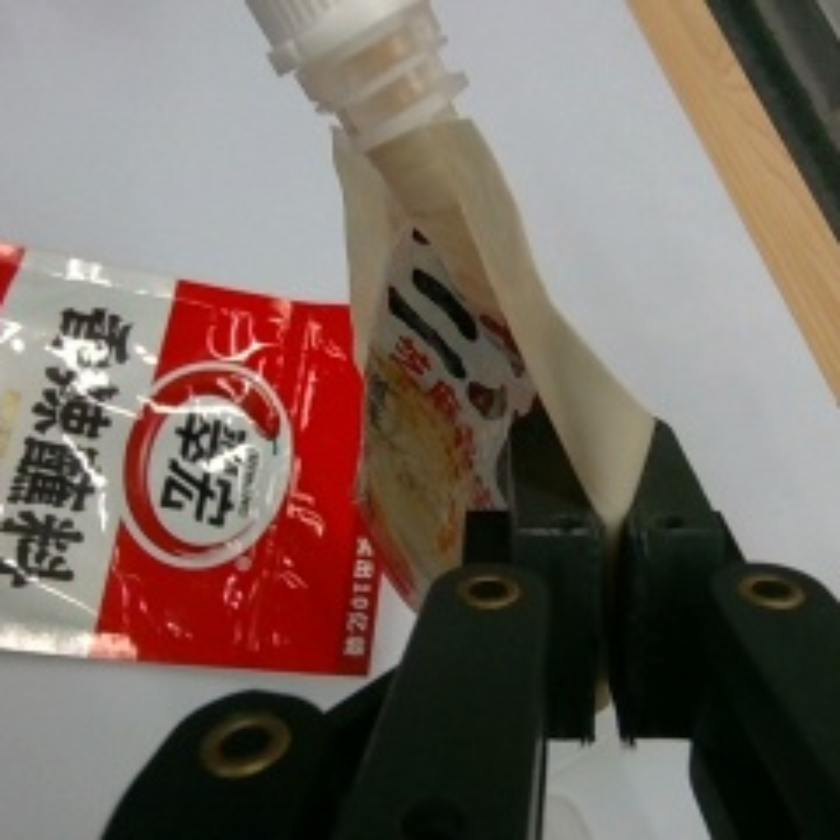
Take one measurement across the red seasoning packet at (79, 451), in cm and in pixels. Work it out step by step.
Physical size ≈ 15.5 cm
Edges: (62, 651), (96, 264)
Size in pixels = √((96 − 62)² + (651 − 264)²) = 388 px
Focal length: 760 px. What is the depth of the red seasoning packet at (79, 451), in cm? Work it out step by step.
Depth = focal length × physical size ÷ size in pixels = 760 × 15.5 ÷ 388 = 30.4 cm
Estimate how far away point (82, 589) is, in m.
0.276
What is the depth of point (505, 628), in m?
0.066
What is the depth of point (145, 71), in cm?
35.3
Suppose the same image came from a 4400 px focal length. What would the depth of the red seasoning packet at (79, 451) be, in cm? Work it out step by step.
Depth = focal length × physical size ÷ size in pixels = 4400 × 15.5 ÷ 388 = 175.8 cm
